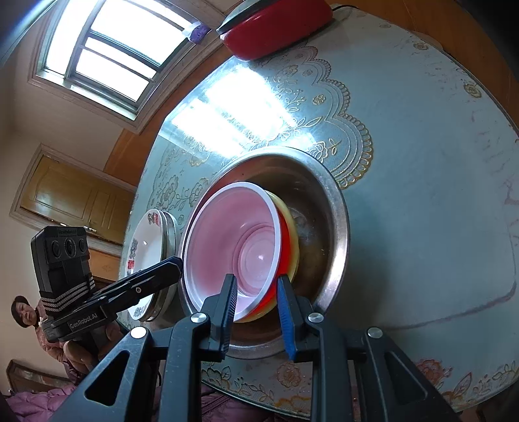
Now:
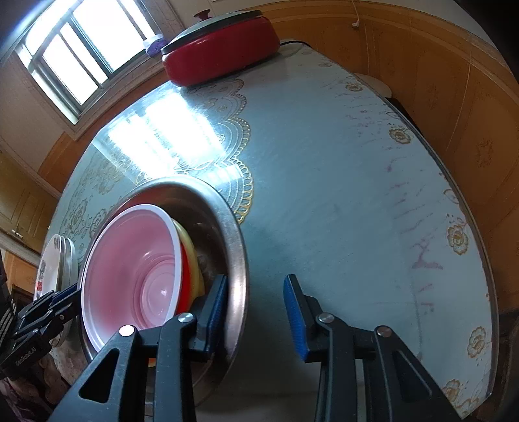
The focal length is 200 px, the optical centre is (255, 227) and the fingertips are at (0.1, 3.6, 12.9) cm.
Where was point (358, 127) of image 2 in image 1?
[438, 83]
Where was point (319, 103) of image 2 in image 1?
[398, 62]
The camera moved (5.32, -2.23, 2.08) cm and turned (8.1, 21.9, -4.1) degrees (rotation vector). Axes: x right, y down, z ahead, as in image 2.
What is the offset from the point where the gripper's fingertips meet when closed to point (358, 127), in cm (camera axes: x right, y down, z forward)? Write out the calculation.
In image 1: (438, 83)
Lens distortion: too large to triangulate
Depth ≈ 18.6 cm
Right of the camera ≈ 11.7 cm
Down from the camera ≈ -11.4 cm
From the fingertips = (right, down, depth) − fingertips = (11.7, -11.4, 18.6) − (0.1, 3.6, 12.9) = (11.6, -15.0, 5.7) cm
Between the fingers? no
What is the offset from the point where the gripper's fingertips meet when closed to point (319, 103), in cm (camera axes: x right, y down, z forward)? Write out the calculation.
In image 1: (398, 62)
Lens distortion: too large to triangulate
Depth ≈ 22.5 cm
Right of the camera ≈ 8.7 cm
Down from the camera ≈ -17.0 cm
From the fingertips = (right, down, depth) − fingertips = (8.7, -17.0, 22.5) − (0.1, 3.6, 12.9) = (8.6, -20.6, 9.6) cm
Between the fingers? no
